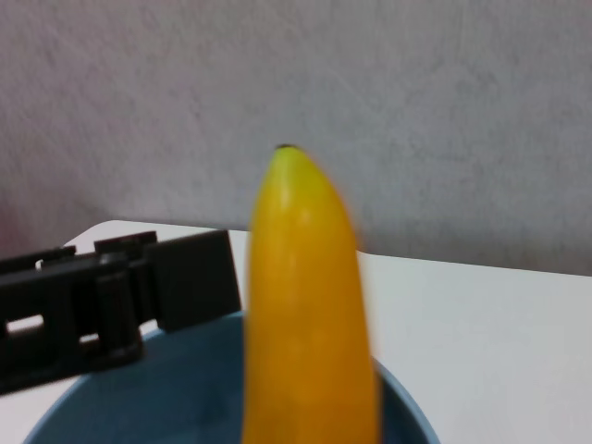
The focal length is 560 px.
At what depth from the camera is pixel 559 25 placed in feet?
1.46

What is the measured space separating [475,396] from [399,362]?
0.07 metres

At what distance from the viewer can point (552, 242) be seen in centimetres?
53.7

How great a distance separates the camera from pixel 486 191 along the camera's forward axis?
1.780 feet

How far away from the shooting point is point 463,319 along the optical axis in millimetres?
477

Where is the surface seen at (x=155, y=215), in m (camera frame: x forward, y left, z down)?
(0.808, 0.211, -0.011)

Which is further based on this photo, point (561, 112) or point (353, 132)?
point (353, 132)

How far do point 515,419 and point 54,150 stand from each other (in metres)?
0.73

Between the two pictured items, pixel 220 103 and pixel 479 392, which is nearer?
pixel 479 392

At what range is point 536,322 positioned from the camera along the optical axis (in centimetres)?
45.7

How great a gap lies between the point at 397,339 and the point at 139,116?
44.5 centimetres

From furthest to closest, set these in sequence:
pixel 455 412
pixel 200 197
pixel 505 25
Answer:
pixel 200 197 → pixel 505 25 → pixel 455 412

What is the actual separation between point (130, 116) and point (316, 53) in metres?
0.29

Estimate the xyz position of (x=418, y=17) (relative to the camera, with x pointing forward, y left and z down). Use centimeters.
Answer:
(49.4, -10.2, -18.1)

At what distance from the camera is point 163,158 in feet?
2.42

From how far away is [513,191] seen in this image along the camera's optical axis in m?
0.53

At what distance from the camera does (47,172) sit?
0.88 meters

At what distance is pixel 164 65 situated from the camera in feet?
2.15

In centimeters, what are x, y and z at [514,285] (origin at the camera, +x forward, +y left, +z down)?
(50.7, -19.1, 5.6)

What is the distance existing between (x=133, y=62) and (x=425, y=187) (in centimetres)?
37.7

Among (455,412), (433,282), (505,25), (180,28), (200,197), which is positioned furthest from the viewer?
(200,197)

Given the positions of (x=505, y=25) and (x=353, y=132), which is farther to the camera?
(x=353, y=132)

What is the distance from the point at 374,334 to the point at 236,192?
301mm
